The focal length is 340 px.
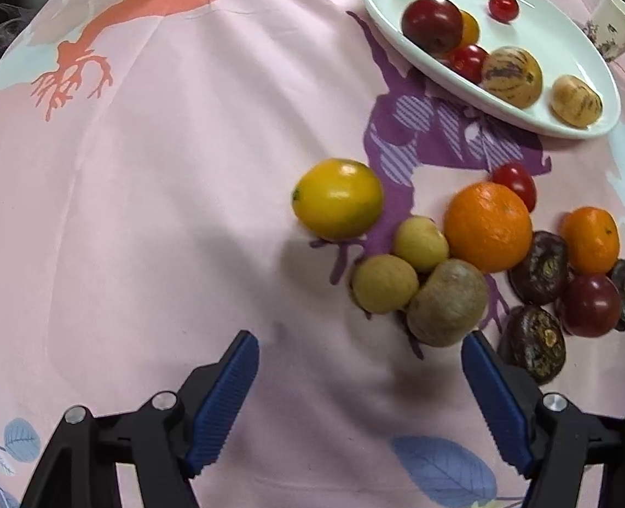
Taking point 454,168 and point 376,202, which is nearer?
point 376,202

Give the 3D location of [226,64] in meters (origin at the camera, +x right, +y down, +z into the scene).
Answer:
(-0.062, -0.126, 0.197)

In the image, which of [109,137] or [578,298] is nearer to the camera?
[578,298]

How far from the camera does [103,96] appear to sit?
0.187 metres

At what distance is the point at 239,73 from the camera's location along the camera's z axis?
0.195 metres

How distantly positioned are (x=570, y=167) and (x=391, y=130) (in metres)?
0.147

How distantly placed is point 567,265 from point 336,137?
15.4cm

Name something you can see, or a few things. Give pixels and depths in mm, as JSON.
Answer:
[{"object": "yellow citrus", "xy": [337, 200], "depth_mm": 142}, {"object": "dark red plum", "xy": [590, 306], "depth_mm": 133}, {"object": "white oval plate", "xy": [551, 35], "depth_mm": 231}, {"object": "brown round fruit", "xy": [447, 304], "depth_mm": 131}]

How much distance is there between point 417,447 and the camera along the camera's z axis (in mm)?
141

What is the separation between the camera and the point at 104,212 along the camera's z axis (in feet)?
0.540

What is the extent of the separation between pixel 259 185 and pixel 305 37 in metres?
0.125

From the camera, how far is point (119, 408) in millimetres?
137

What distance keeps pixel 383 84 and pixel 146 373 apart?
0.717 feet

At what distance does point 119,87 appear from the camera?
7.45 inches

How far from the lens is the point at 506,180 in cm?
16.0

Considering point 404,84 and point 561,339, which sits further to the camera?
point 404,84

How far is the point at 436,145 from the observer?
18.6cm

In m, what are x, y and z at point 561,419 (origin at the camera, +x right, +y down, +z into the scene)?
(0.058, 0.041, 0.058)
